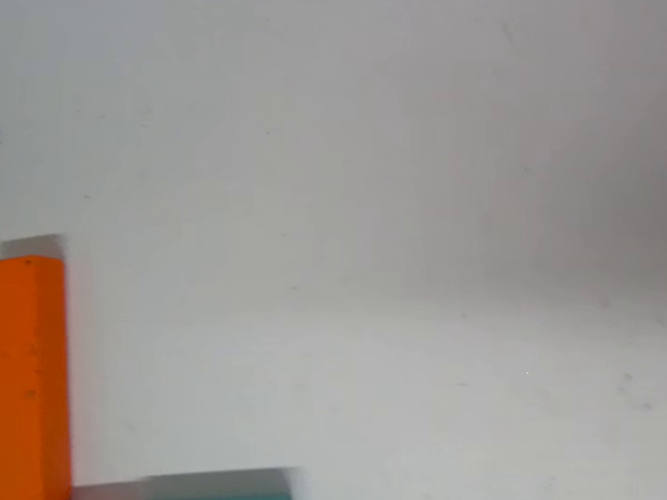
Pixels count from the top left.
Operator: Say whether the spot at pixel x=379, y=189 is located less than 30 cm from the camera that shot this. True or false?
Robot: True
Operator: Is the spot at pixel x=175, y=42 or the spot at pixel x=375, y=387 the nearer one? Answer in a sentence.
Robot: The nearer one is the spot at pixel x=375, y=387.
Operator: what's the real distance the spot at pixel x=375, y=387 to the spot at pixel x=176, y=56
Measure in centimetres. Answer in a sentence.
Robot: It's about 14.5 cm.
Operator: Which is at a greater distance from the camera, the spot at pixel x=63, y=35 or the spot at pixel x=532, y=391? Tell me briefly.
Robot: The spot at pixel x=63, y=35.
